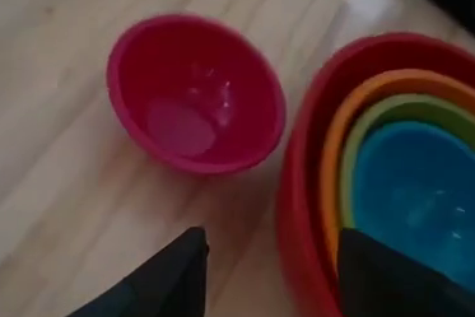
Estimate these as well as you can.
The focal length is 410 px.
Prompt: Let's figure out how wide the pink bowl at (x=194, y=85) is. Measure in m. Roughly is fine. Answer in JSON.
Response: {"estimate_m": 0.12}

Prompt: Give the depth of the pink bowl at (x=194, y=85) relative to the camera. Measure in m. Roughly is fine. Answer in JSON.
Response: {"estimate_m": 0.31}

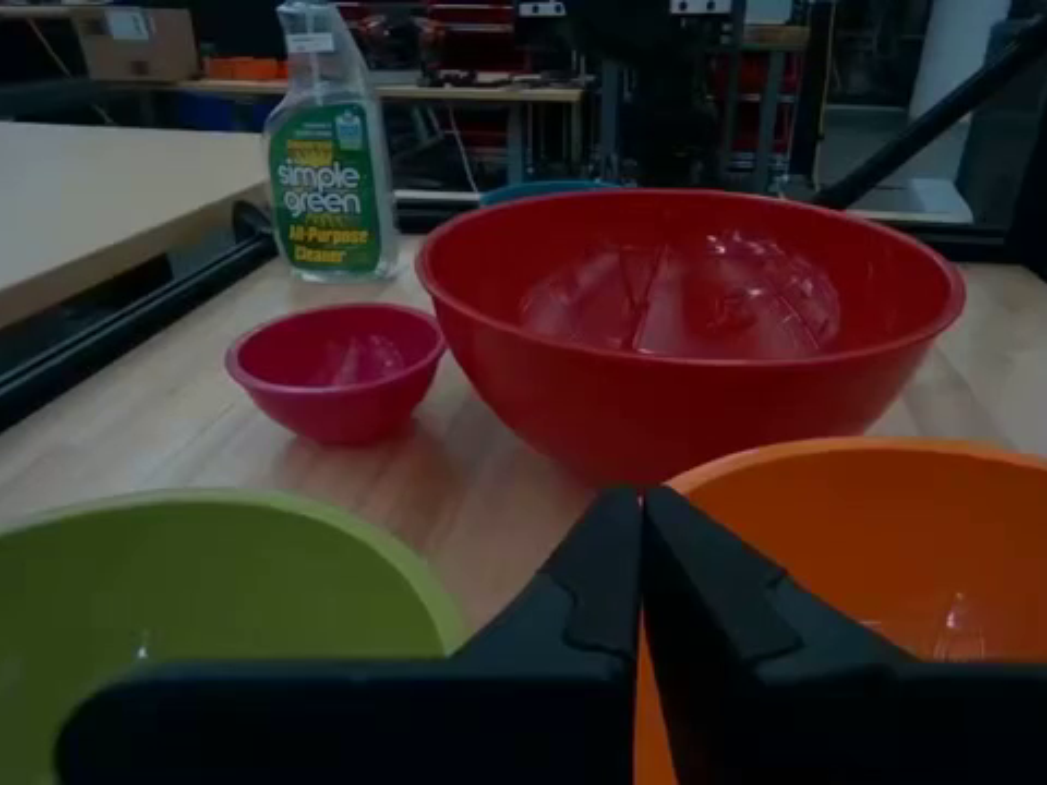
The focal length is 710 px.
Prompt: Give the depth of the pink bowl at (x=334, y=363) relative to the camera. Measure in m. Roughly is fine. Answer in JSON.
Response: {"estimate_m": 0.43}

